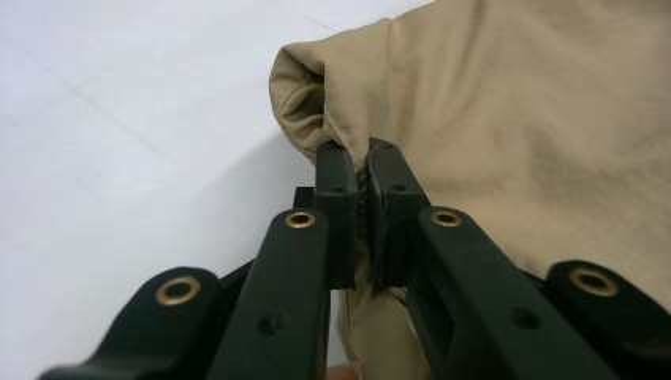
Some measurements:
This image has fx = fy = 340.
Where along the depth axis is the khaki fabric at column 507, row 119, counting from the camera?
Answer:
~15.3 centimetres
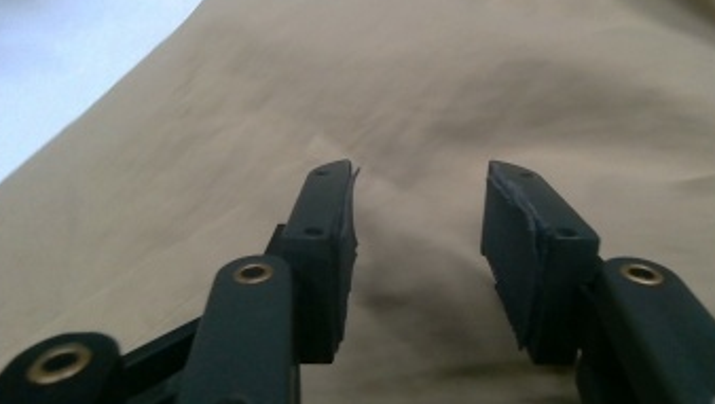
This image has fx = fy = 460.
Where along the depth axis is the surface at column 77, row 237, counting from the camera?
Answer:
~16.1 centimetres
